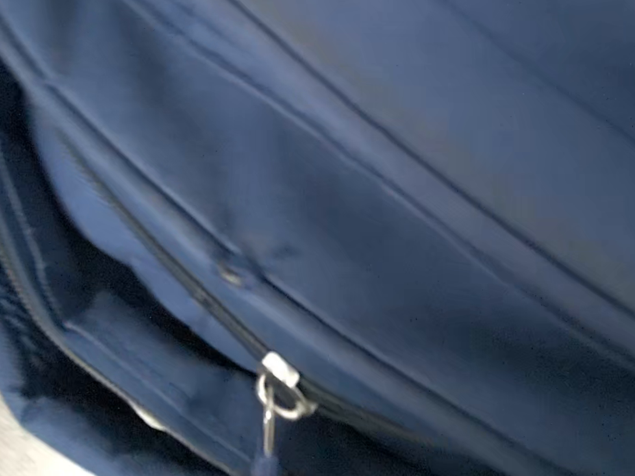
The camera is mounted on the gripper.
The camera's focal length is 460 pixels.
What's the camera's distance to point (x=274, y=183)?
Roughly 3.4 in
What's the camera's distance to point (x=171, y=149)?
Roughly 3.4 in
What's the camera's distance to point (x=250, y=25)?
Roughly 3.2 in
What's the camera's distance to point (x=451, y=167)?
Roughly 3.2 in
What's the camera's distance to point (x=433, y=125)?
Roughly 3.2 in
What's the camera's distance to point (x=494, y=190)?
Roughly 3.3 in
Estimate depth: point (x=226, y=257).
Roughly 3.4 in
how far is point (x=226, y=257) from point (x=451, y=167) in real life
Roughly 1.7 in
